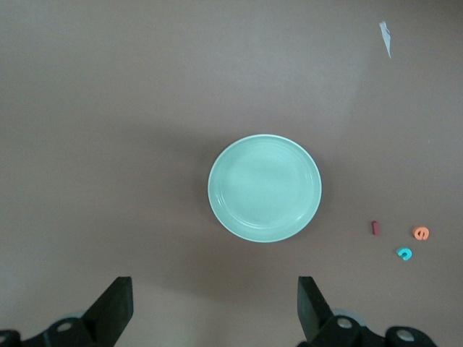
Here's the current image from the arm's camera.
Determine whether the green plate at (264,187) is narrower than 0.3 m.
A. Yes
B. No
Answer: A
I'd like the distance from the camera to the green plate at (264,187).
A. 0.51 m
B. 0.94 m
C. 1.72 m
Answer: A
